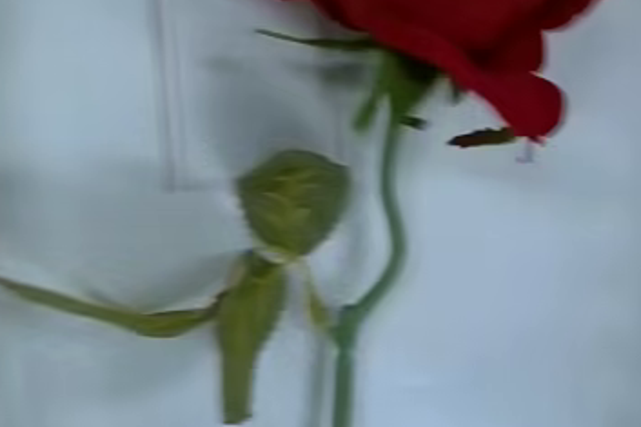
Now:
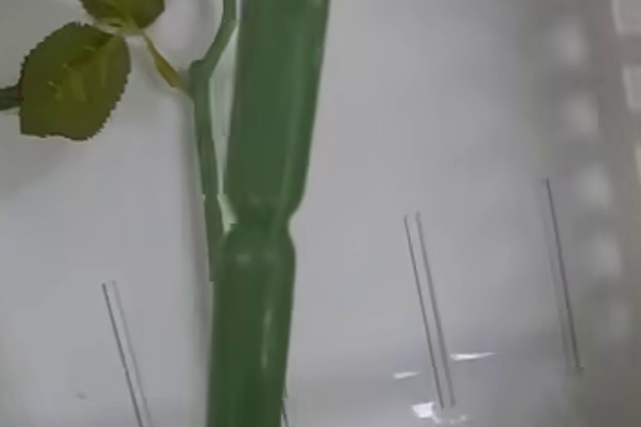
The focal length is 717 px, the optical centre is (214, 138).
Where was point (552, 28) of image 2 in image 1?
out of view
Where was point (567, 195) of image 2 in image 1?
out of view
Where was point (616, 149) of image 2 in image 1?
out of view
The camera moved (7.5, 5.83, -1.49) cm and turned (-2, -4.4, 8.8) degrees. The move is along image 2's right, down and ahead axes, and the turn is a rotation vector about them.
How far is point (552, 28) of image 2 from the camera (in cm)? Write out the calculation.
In image 1: out of view, so can't triangulate
Depth ≈ 23.8 cm
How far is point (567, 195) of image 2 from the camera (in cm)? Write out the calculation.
In image 1: out of view, so can't triangulate
Depth ≈ 24.6 cm
